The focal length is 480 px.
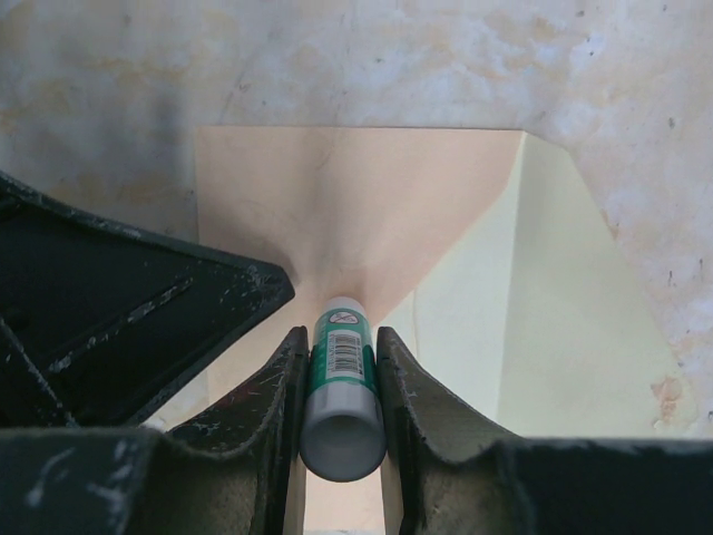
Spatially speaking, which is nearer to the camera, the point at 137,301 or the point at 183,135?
the point at 137,301

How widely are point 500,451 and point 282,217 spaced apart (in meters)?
0.141

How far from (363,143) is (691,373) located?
0.504ft

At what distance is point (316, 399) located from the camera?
11.0cm

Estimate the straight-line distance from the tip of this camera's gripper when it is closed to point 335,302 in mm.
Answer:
23

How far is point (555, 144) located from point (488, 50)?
0.127ft

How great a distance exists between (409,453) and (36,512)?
57mm

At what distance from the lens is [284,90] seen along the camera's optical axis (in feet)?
0.528

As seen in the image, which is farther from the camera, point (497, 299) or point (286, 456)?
point (497, 299)

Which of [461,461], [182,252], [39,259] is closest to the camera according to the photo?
[461,461]

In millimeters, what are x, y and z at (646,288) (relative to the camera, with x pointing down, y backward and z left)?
(8, -176, -107)

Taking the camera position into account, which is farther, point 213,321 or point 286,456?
point 213,321

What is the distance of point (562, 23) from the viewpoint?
0.508 ft

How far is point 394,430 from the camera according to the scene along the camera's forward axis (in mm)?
96

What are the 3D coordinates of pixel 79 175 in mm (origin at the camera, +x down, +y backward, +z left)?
(-32, -168, 97)

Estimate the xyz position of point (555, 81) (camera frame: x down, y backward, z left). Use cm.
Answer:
(-6.2, -15.9, -6.6)

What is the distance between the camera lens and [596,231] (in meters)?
0.171

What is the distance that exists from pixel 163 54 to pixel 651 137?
0.167m

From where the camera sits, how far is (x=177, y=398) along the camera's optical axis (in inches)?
7.40

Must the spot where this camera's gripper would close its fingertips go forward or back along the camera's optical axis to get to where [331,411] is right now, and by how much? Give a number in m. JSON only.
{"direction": "back", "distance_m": 0.044}

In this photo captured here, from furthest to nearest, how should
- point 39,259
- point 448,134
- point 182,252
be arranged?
1. point 448,134
2. point 182,252
3. point 39,259

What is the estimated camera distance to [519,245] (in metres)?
0.172

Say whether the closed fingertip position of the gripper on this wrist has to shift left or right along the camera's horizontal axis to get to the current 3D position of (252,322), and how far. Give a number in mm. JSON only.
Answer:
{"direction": "left", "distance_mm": 31}

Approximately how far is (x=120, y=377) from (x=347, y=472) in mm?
66

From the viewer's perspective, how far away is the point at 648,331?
0.590 feet

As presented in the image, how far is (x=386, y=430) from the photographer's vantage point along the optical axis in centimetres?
10.9

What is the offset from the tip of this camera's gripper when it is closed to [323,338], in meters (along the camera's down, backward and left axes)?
(-0.001, 0.009, 0.007)
